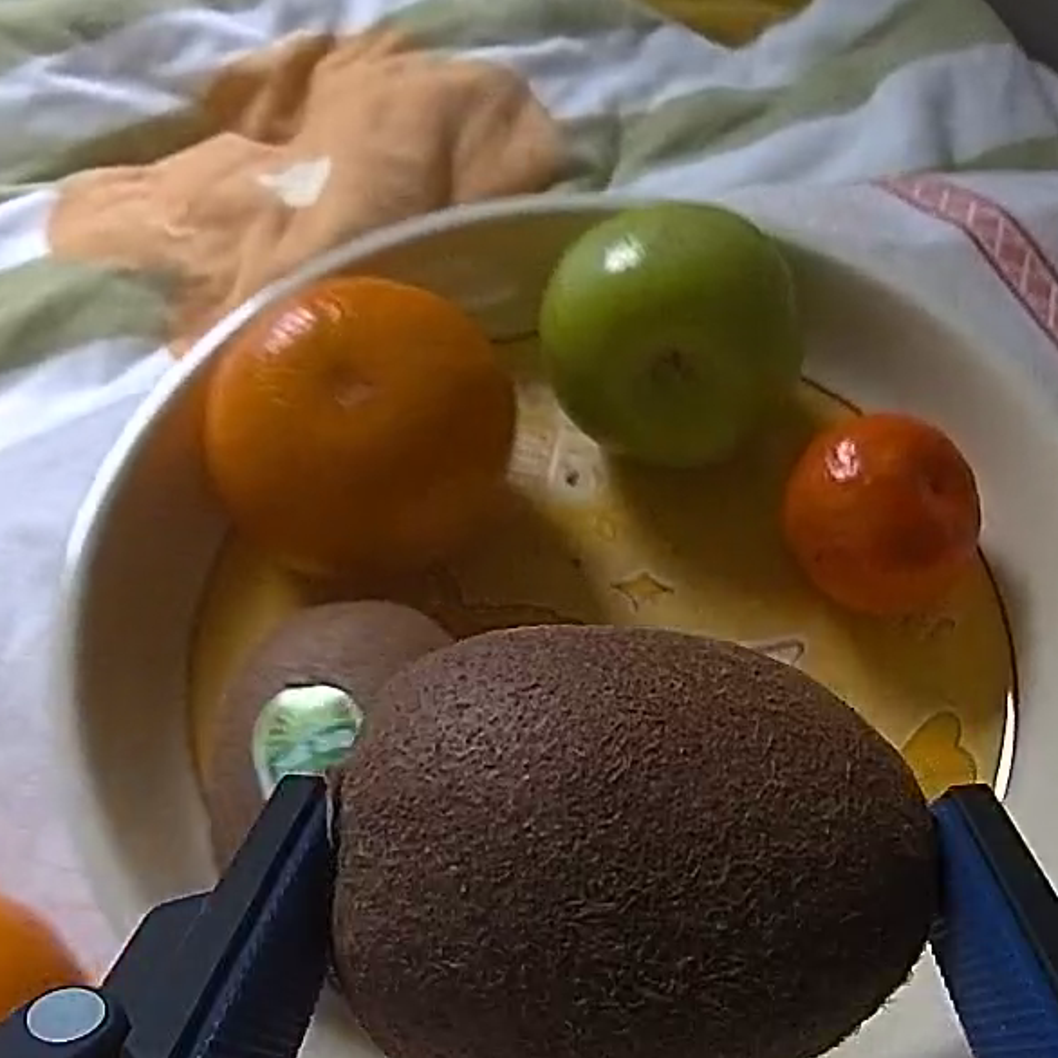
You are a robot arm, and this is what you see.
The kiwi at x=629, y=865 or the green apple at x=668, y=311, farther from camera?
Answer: the green apple
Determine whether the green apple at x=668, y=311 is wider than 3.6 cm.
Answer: yes
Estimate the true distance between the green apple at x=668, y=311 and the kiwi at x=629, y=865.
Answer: 13.3 cm
